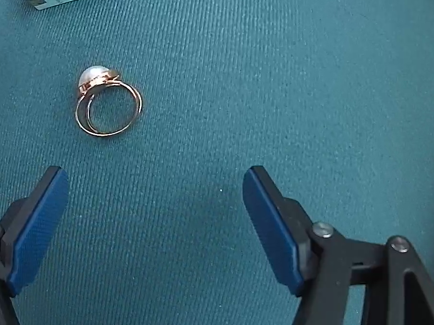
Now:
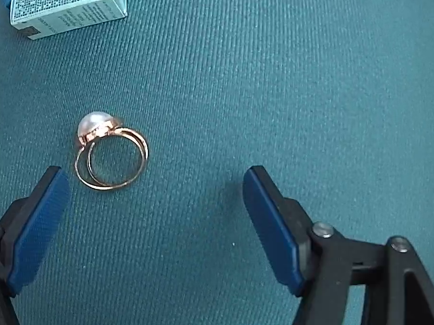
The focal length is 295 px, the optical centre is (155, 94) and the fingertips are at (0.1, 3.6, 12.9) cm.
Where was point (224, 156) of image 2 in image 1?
[211, 107]
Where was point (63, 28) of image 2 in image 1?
out of view
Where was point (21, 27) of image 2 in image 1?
out of view
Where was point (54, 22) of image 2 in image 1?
out of view
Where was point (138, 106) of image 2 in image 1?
[133, 63]
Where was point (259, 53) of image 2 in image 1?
[244, 17]
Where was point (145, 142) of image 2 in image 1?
[139, 94]
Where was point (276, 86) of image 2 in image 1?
[259, 45]
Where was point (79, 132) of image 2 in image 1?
[80, 83]
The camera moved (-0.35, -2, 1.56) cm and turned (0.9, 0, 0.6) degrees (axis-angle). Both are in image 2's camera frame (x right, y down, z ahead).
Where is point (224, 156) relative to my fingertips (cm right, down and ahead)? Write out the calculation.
Match in image 1: (211, 107)
Lens distortion: small
Without the rotation = (211, 107) rotated by (-0.9, 0, -0.6) degrees = (211, 111)
Parallax in y = 111 - 156 = -45 px
Pixels from centre = 111 - 94 = 17 px
Depth = (focal length * move down - pixels from centre * move ahead) / parallax = (295 * (-2) - 17 * 1.56) / (-45) = (-590 - 26.52) / (-45) = -616.52 / (-45) = 13.7 cm
Right of the camera ≈ 3.3 cm
Down from the camera ≈ 3.0 cm
Offset = (right, down, depth) - fingertips = (3.3, 3.0, 13.7) - (0.1, 3.6, 12.9) = (3.2, -0.6, 0.8) cm
Between the fingers? maybe
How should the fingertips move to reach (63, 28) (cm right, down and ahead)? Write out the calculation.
Match in image 1: out of view, so can't triangulate
Estimated depth ≈ 16.1 cm
Right of the camera ≈ -5.3 cm
Down from the camera ≈ -3.8 cm
Offset = (right, down, depth) - fingertips = (-5.3, -3.8, 16.1) - (0.1, 3.6, 12.9) = (-5.4, -7.4, 3.2) cm
Between the fingers? no
